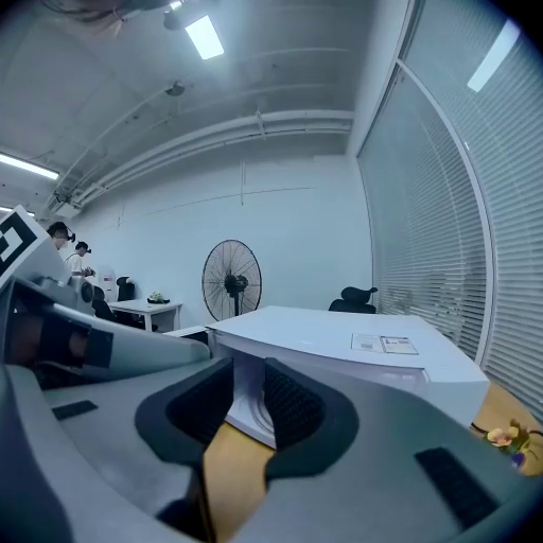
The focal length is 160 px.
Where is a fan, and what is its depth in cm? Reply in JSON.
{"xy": [232, 278], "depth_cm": 141.0}
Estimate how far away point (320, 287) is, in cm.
159.3
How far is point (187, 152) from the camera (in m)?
1.69
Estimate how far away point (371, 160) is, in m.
1.07
